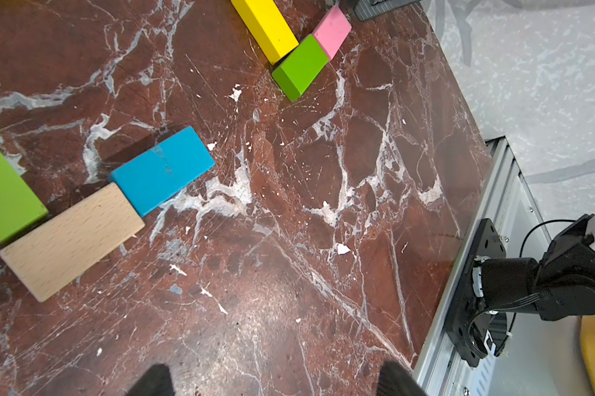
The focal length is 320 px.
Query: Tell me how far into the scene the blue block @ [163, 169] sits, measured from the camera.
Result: About 195 mm.
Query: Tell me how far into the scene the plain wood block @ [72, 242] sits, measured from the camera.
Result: About 161 mm.
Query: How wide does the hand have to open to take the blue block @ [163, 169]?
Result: About 30 mm.
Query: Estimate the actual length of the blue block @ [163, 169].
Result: About 59 mm.
